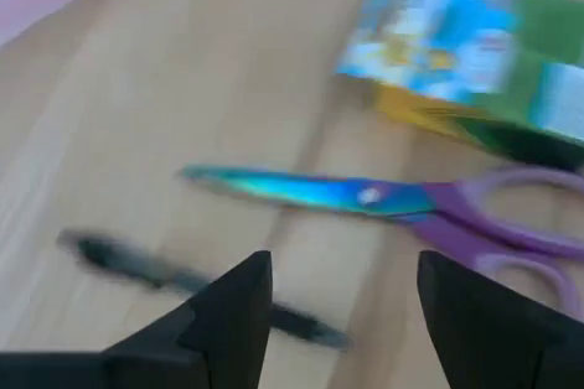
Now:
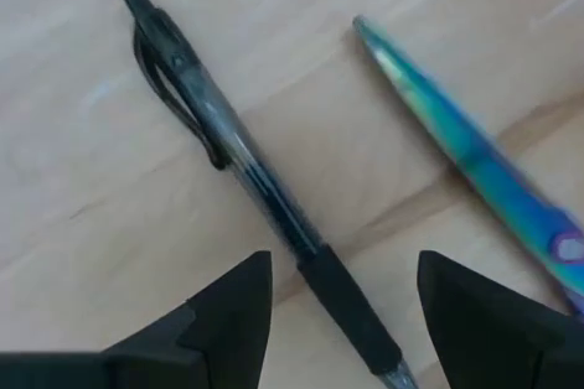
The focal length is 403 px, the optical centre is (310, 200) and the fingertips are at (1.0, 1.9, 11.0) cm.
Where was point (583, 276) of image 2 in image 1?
[392, 203]
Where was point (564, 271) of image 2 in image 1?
[378, 208]
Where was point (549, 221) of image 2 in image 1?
[347, 188]
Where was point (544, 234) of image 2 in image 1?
[349, 197]
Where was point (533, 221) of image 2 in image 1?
[336, 195]
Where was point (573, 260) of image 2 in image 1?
[375, 199]
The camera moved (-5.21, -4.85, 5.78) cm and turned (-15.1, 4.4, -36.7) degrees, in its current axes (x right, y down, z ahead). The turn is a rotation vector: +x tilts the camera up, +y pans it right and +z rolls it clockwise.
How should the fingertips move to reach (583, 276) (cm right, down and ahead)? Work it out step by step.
Same point in image 1: (392, 203)
Lens distortion: small
With the camera's turn undone = (392, 203) rotated by (15.1, -4.4, 36.7) degrees = (378, 142)
Disparity in x = 378 − 583 = -205 px
Pixels from centre = 378 − 310 = 68 px
Depth = (focal length × move right − pixels from centre × move ahead) / disparity = (403 × (-5.21) − 68 × 5.78) / (-205) = (-2099.63 − 393.04) / (-205) = -2492.67 / (-205) = 12.2 cm
Right of the camera = (x − centre x) × depth / focal length = (583 − 310) × 12.2 / 403 = 8.3 cm
Down from the camera = (y − centre y) × depth / focal length = (276 − 200) × 12.2 / 403 = 2.3 cm
Offset = (right, down, depth) − fingertips = (8.3, 2.3, 12.2) − (1.0, 1.9, 11.0) = (7.3, 0.4, 1.2) cm
Between the fingers? no
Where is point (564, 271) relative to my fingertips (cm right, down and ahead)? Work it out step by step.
Same point in image 1: (378, 208)
Lens distortion: small
With the camera's turn undone = (378, 208) rotated by (15.1, -4.4, 36.7) degrees = (364, 138)
Disparity in x = 364 − 564 = -200 px
Pixels from centre = 364 − 310 = 54 px
Depth = (focal length × move right − pixels from centre × move ahead) / disparity = (403 × (-5.21) − 54 × 5.78) / (-200) = (-2099.63 − 312.12) / (-200) = -2411.75 / (-200) = 12.1 cm
Right of the camera = (x − centre x) × depth / focal length = (564 − 310) × 12.1 / 403 = 7.6 cm
Down from the camera = (y − centre y) × depth / focal length = (271 − 200) × 12.1 / 403 = 2.1 cm
Offset = (right, down, depth) − fingertips = (7.6, 2.1, 12.1) − (1.0, 1.9, 11.0) = (6.6, 0.2, 1.1) cm
Between the fingers? no
